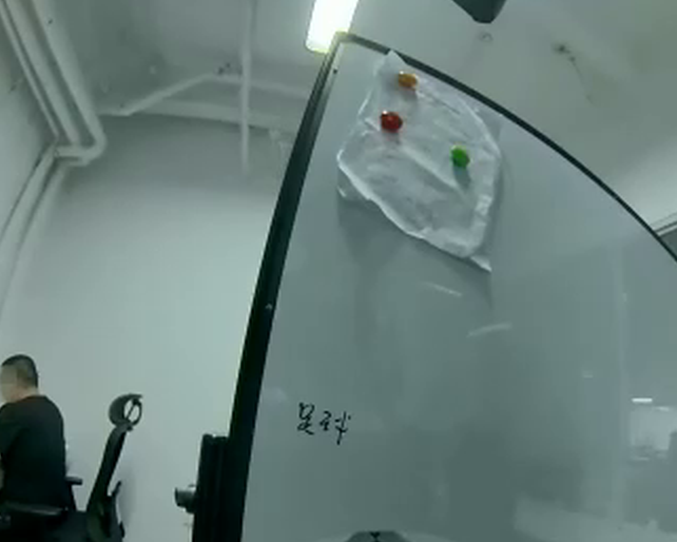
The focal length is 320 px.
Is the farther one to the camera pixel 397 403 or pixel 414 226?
pixel 414 226

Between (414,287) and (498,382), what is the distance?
0.148 metres

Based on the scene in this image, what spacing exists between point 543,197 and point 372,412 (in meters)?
0.440

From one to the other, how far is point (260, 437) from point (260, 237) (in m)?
2.237

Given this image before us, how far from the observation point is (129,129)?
243.7 cm

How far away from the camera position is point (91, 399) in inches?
64.55

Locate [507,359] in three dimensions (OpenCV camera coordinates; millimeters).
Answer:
(199, 95, 332)

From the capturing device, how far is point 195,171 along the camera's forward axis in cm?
244.8

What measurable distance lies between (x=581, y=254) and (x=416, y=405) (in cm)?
40.7

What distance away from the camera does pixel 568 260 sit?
0.437 metres

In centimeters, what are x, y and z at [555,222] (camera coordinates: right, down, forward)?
(33.8, -9.7, 45.8)

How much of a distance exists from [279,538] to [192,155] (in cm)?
278.2

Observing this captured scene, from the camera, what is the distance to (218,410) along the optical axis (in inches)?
72.68

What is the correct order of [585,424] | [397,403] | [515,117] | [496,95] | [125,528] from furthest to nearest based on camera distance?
[496,95], [125,528], [515,117], [585,424], [397,403]

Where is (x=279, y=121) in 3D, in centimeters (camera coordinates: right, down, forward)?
(-47.0, -119.9, 260.2)

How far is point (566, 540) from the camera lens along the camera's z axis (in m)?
0.259

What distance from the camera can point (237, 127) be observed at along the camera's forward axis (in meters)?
2.712

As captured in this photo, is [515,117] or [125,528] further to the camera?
[125,528]

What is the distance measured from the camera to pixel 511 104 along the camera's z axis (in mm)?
2369

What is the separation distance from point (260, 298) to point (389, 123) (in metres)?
0.277

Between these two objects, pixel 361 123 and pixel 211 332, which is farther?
pixel 211 332

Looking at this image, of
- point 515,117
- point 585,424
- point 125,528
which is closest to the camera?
point 585,424

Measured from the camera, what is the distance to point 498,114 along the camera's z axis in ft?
1.685
